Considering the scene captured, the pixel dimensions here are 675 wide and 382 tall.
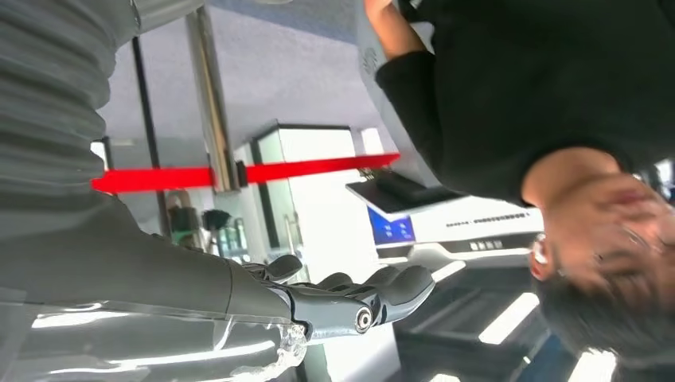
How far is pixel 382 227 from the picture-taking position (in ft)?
27.91

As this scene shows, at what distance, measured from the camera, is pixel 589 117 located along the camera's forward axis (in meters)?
0.51

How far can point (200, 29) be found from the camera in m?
0.83

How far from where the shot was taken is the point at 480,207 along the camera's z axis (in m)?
7.67

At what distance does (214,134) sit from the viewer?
0.80m

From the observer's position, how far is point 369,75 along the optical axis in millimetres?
1167

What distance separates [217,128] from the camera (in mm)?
803
